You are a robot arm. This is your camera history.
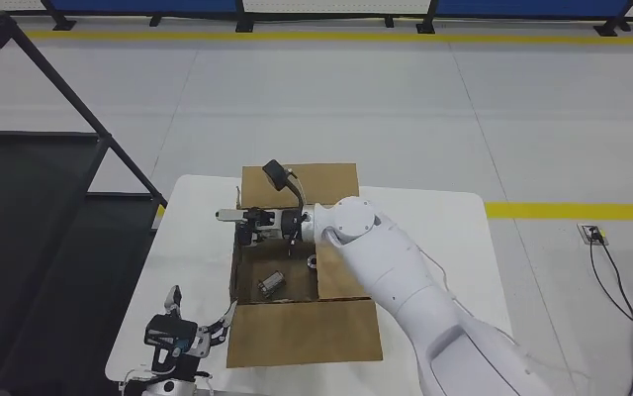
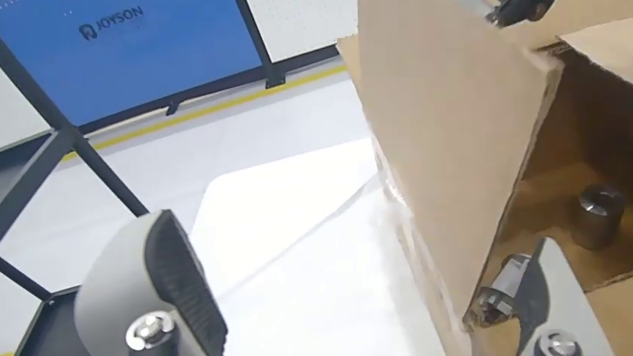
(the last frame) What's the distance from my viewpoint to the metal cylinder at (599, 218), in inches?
That's 13 inches.
